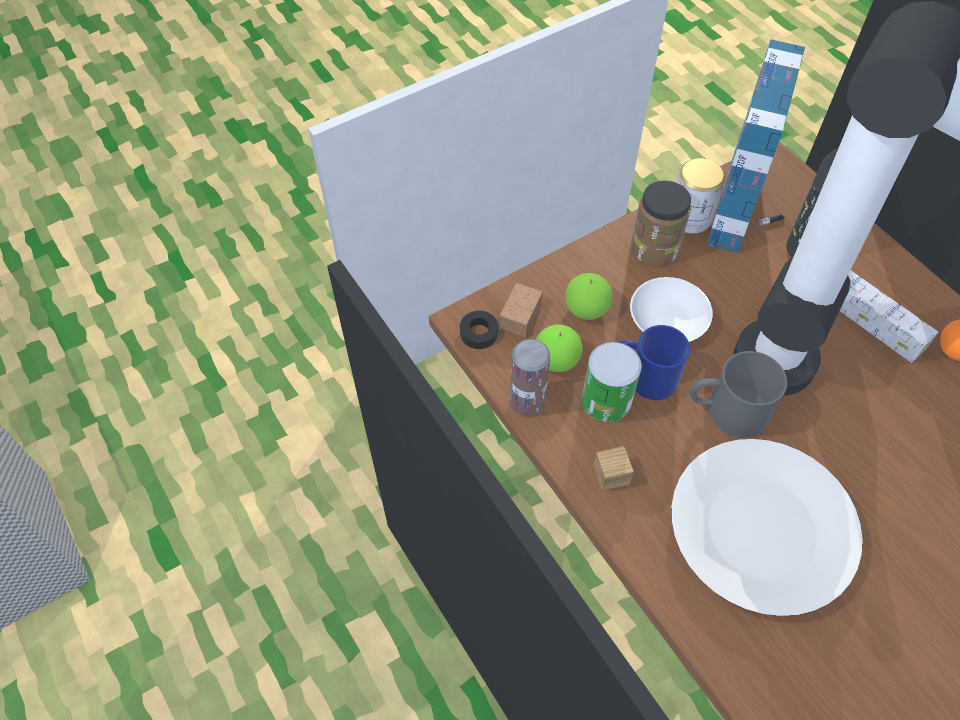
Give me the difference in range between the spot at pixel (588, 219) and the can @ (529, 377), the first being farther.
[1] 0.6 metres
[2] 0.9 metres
2
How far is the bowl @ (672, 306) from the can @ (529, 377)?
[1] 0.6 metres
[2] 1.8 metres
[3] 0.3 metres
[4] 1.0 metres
3
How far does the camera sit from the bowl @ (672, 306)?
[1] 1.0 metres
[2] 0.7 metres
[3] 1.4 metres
3
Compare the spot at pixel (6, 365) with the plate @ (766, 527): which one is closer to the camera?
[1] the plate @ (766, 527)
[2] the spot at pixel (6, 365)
1
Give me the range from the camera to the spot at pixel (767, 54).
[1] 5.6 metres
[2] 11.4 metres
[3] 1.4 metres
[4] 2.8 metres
3
